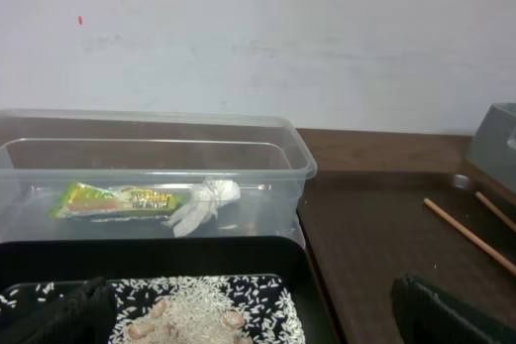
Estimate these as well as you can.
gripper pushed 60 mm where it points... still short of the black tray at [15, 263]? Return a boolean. True
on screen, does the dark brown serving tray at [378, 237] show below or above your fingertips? The dark brown serving tray at [378, 237] appears above the fingertips in the camera image.
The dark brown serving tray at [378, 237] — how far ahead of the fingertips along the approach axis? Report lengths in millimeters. The dark brown serving tray at [378, 237]: 227 mm.
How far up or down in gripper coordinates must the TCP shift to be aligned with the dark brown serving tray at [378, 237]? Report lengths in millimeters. Go 147 mm down.
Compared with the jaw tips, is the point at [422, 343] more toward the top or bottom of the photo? The point at [422, 343] is nearer the bottom of the photo than the jaw tips.
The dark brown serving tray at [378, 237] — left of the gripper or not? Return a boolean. False
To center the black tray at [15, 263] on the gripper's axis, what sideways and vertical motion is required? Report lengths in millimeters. Move the gripper 194 mm left and 105 mm down.
